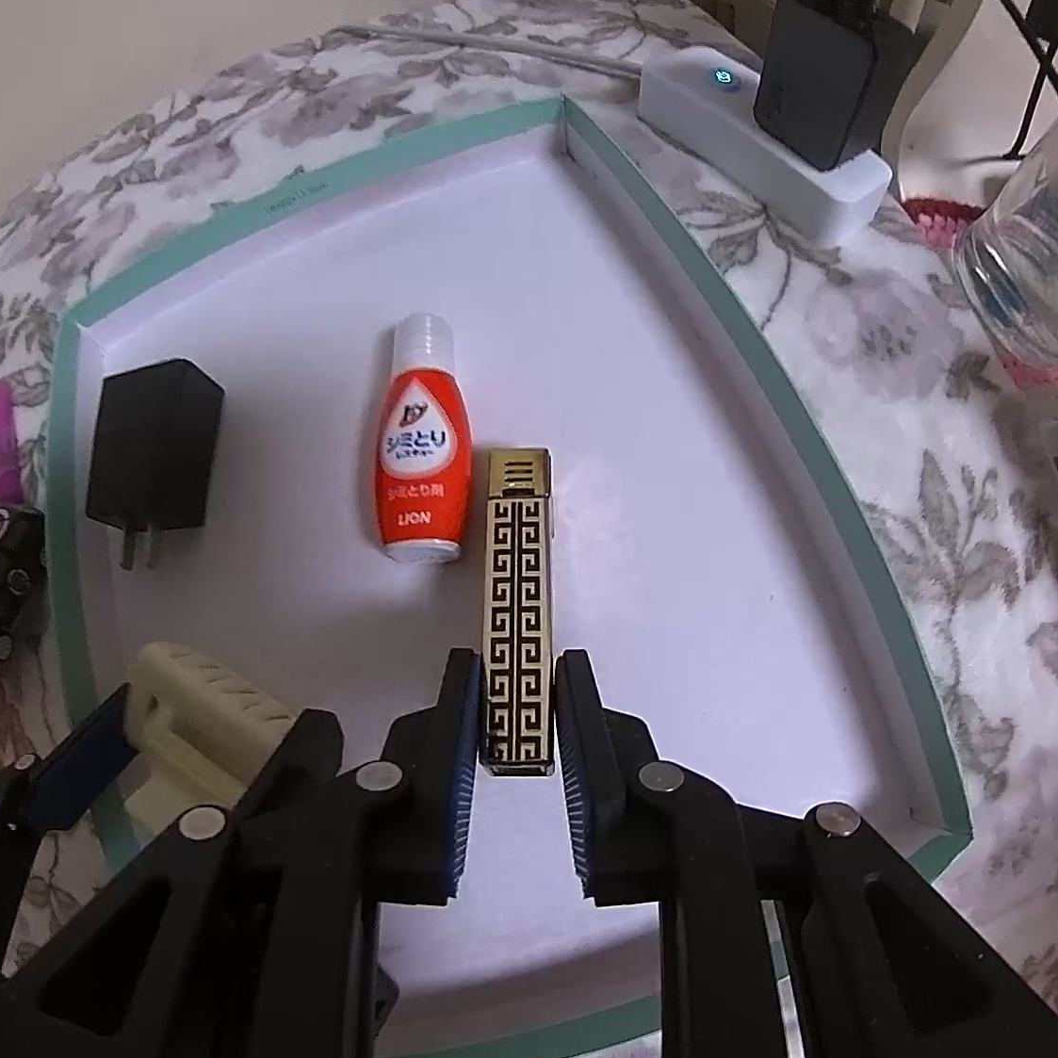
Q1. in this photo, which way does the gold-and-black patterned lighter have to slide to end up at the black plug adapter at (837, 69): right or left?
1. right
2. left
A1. 1

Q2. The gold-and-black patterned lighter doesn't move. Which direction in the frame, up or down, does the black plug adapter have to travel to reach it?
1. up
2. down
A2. 2

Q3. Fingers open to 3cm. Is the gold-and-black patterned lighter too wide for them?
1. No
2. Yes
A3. 1

